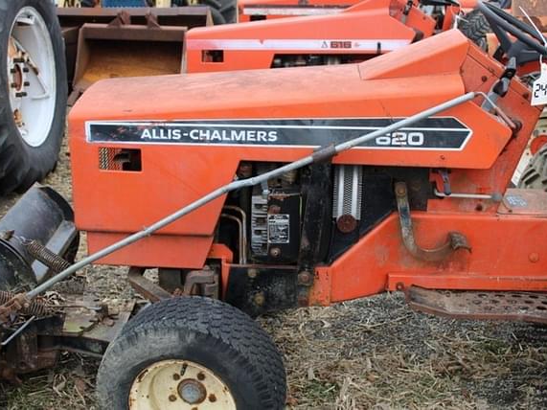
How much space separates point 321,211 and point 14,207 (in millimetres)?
1556

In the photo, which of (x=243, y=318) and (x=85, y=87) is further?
(x=85, y=87)

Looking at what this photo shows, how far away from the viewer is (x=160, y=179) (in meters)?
2.94

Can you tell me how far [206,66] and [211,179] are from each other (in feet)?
10.1

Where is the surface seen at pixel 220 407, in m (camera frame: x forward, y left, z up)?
(2.74, 0.18, -0.69)

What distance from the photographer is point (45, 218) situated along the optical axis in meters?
3.75

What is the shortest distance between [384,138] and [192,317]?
35.8 inches

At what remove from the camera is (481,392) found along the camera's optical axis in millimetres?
3356

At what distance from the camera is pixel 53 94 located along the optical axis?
6026mm

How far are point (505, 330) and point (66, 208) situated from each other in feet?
7.21

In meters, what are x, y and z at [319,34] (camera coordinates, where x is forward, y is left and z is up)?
(5.62, -0.32, 1.19)

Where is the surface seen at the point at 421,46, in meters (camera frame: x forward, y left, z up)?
(3.09, -0.57, 0.61)

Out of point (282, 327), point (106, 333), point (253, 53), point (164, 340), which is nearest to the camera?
point (164, 340)

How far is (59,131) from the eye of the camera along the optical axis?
609 cm

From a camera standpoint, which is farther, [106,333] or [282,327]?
[282,327]

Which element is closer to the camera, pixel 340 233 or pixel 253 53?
pixel 340 233

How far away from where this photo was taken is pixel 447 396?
3.33 metres

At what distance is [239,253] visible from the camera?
10.2 ft

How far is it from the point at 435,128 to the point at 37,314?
1.62 metres

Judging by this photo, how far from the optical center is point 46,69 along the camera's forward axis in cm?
595

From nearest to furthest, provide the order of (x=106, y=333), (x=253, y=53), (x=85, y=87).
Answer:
1. (x=106, y=333)
2. (x=253, y=53)
3. (x=85, y=87)

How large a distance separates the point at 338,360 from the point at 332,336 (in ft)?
0.73

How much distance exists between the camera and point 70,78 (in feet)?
25.9
